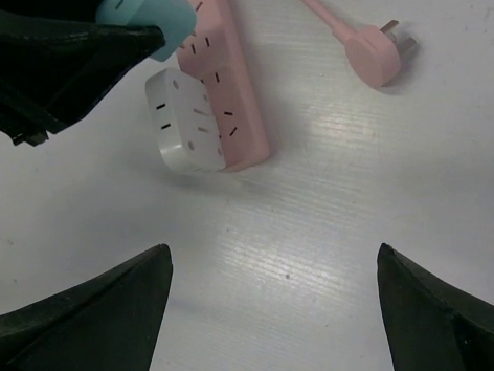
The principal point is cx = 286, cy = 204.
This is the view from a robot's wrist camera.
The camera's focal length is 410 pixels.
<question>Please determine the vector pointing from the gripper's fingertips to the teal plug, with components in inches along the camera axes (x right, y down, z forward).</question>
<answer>[-3.1, -5.2, 3.2]</answer>
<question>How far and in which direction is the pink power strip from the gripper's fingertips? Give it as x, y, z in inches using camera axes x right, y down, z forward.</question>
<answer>[-1.9, -5.0, 5.9]</answer>
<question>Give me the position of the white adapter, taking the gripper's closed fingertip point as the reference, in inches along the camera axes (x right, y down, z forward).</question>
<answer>[-2.2, -2.4, 4.1]</answer>
